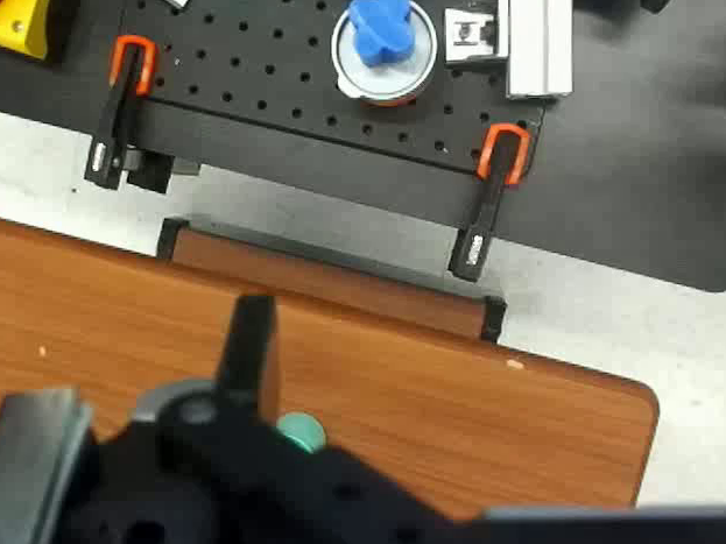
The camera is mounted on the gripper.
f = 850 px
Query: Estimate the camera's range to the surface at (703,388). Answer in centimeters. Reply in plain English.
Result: The camera is separated from the surface at (703,388) by 127.4 centimetres.
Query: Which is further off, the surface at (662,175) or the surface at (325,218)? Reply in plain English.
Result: Looking at the surface at (662,175) and the surface at (325,218), the one further back is the surface at (325,218).
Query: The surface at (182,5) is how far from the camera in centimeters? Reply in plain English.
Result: The depth of the surface at (182,5) is 58.9 centimetres.
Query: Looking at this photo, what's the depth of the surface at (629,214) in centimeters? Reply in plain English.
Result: Seen from the camera, the surface at (629,214) lies at a depth of 58.3 centimetres.
